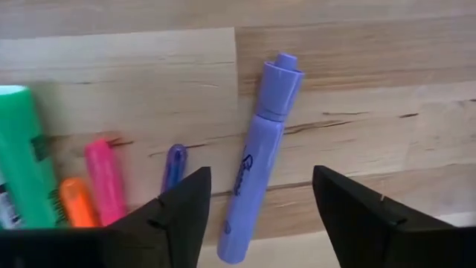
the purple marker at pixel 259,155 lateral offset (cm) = left 0.2
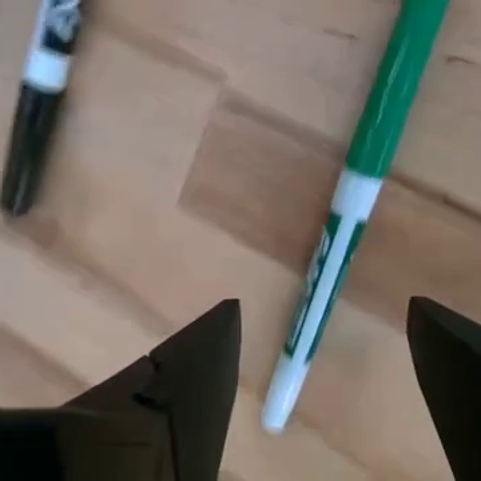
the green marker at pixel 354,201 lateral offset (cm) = right 0.7
